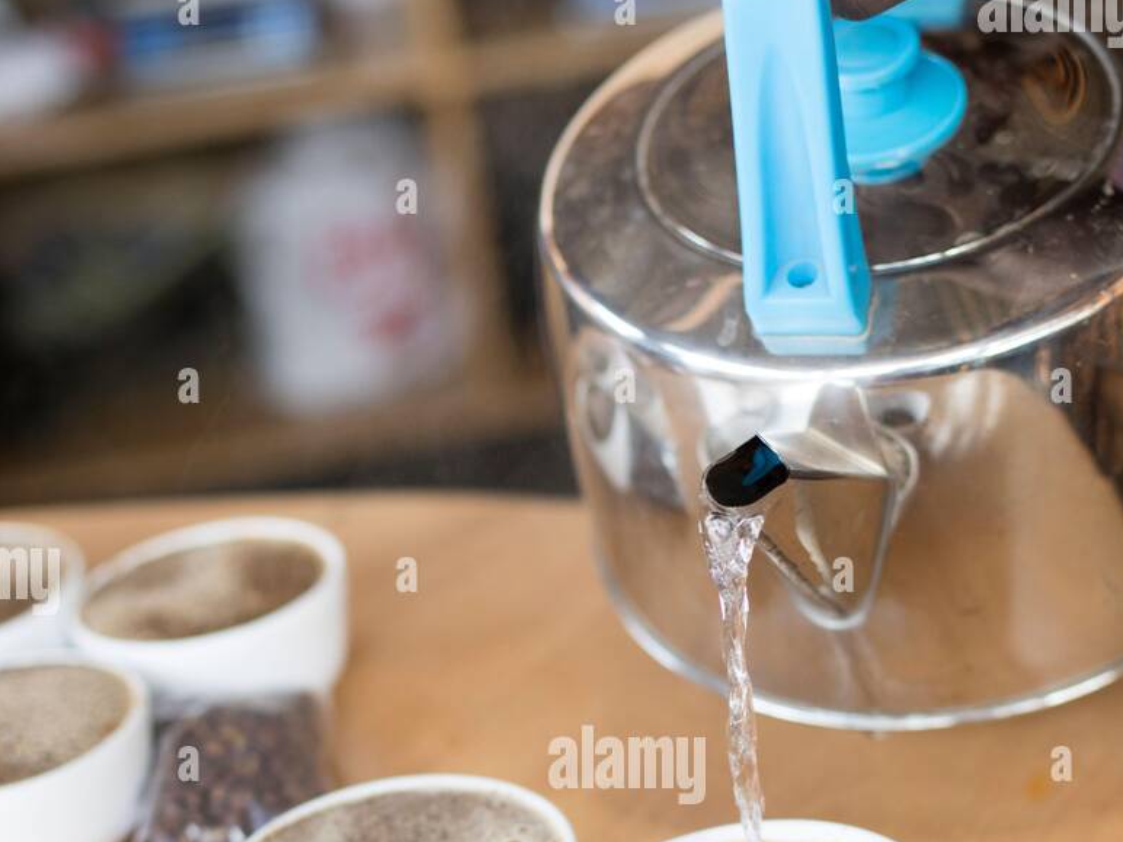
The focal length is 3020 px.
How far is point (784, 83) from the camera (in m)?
0.707
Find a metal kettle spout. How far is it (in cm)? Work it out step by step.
Pixel: (819, 515)
Edges: (739, 445), (882, 569)
Size in the image = sqrt((882 - 739)^2 + (569 - 445)^2) = 189 px
Actual size: about 4.7 cm
Depth = focal length * actual size / size in the image = 3020 * 4.7 / 189 = 75.1 cm
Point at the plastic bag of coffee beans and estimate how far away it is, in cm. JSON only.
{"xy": [226, 777], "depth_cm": 85.2}
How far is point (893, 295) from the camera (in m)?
0.746
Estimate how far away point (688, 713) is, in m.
0.873
